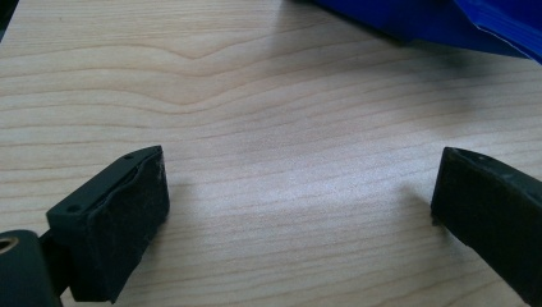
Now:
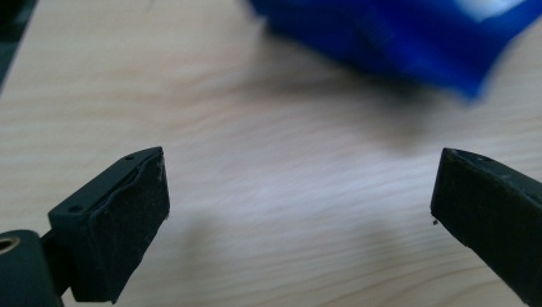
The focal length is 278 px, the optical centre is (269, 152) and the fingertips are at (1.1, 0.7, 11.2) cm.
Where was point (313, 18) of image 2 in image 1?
out of view
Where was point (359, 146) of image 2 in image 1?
[402, 124]
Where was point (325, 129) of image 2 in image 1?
[362, 106]
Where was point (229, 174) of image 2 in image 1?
[249, 157]
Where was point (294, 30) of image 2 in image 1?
out of view
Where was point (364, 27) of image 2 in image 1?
out of view
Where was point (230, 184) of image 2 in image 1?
[250, 169]
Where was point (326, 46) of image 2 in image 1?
[363, 12]
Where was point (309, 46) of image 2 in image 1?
[342, 14]
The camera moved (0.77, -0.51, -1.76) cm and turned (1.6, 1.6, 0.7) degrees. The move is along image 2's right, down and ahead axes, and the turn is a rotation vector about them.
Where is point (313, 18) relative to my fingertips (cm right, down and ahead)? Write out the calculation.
In image 1: out of view, so can't triangulate
Depth by eye ≈ 13.0 cm
Right of the camera = (x - centre x) * depth / focal length = (313 - 269) * 13.0 / 278 = 2.1 cm
Down from the camera = (y - centre y) * depth / focal length = (18 - 152) * 13.0 / 278 = -6.3 cm
From the fingertips = (right, down, depth) - fingertips = (2.1, -6.3, 13.0) - (1.1, 0.7, 11.2) = (1.0, -7.0, 1.8) cm
Is that point where the fingertips would close? no
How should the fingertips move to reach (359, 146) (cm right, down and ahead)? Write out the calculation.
In image 1: (402, 124)
Lens distortion: small
Corrected for the turn = (402, 124) rotated by (-1.6, -1.6, -0.7) degrees = (392, 131)
Shift in x = 392 - 359 = 33 px
Pixels from centre = 392 - 269 = 123 px
Depth = (focal length * move right - pixels from centre * move ahead) / shift = (278 * 0.77 - 123 * (-1.76)) / 33 = (214.06 - (-216.48)) / 33 = 430.54 / 33 = 13.0 cm
Right of the camera = (x - centre x) * depth / focal length = (359 - 269) * 13.0 / 278 = 4.2 cm
Down from the camera = (y - centre y) * depth / focal length = (146 - 152) * 13.0 / 278 = -0.3 cm
From the fingertips = (right, down, depth) - fingertips = (4.2, -0.3, 13.0) - (1.1, 0.7, 11.2) = (3.1, -1.0, 1.8) cm
Is that point where the fingertips would close? no
